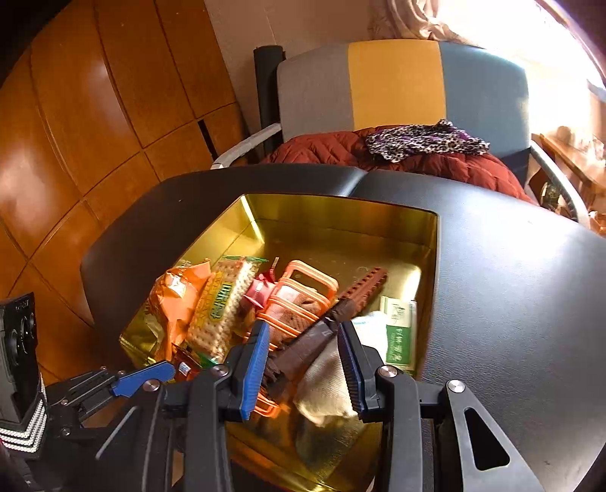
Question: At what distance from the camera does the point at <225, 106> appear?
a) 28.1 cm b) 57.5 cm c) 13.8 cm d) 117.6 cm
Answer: d)

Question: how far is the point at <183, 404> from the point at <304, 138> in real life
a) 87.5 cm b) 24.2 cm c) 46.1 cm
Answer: a)

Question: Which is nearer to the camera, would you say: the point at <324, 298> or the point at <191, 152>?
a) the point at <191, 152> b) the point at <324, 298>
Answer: b)

